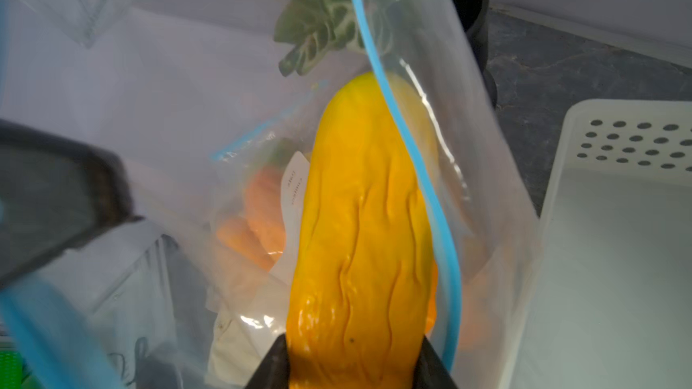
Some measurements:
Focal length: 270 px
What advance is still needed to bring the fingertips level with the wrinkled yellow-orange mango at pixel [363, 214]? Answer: Along the gripper's pointing direction, the wrinkled yellow-orange mango at pixel [363, 214] lies ahead of the fingertips by 1.3 cm.
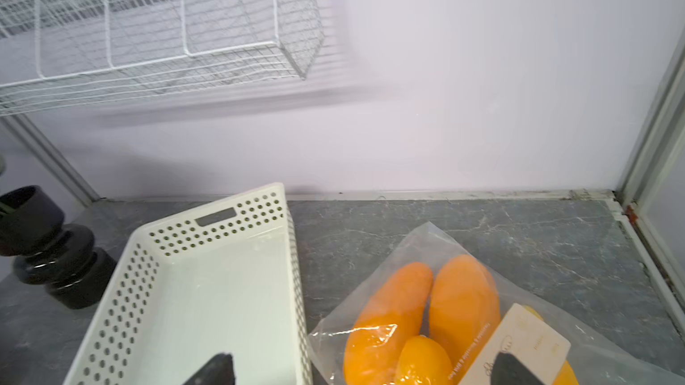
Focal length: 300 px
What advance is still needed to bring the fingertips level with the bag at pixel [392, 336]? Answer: Along the gripper's pointing direction, the bag at pixel [392, 336] lies ahead of the fingertips by 15.2 cm.
